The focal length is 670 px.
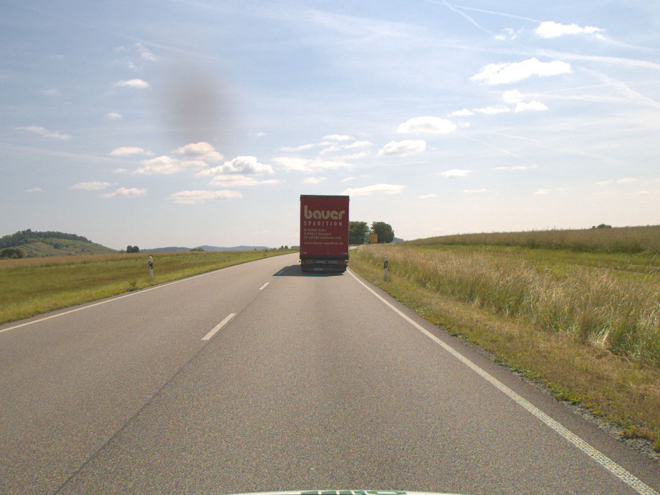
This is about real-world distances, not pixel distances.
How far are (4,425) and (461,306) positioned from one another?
13052mm

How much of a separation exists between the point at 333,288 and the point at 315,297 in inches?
173

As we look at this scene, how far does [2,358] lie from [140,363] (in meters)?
2.09

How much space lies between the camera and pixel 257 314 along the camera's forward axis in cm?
1434

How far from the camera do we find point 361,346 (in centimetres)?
1012

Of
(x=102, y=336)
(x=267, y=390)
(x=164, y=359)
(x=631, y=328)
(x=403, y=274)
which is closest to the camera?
(x=267, y=390)

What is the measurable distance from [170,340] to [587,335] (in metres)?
6.66

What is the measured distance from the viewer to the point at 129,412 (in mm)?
6112

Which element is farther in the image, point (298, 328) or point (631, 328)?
point (298, 328)

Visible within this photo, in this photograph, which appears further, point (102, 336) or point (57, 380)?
point (102, 336)

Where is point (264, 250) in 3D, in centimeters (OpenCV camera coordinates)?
(-759, 29, 7714)

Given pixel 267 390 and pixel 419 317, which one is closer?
pixel 267 390

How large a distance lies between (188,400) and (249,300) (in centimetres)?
1130

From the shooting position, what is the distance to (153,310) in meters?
15.4

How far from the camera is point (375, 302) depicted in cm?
1792

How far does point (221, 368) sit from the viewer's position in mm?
8119

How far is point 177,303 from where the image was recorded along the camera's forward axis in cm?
1710

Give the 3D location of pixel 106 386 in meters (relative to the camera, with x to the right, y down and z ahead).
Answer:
(-2.39, 1.42, 7.09)

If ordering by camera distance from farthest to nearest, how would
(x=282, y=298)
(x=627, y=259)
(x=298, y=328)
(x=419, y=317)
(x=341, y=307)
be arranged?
(x=627, y=259)
(x=282, y=298)
(x=341, y=307)
(x=419, y=317)
(x=298, y=328)

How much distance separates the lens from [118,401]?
6.42 m

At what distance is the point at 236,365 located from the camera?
27.7 feet

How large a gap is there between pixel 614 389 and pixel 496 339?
403 cm

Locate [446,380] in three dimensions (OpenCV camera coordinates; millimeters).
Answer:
(1346, 1456, 7699)
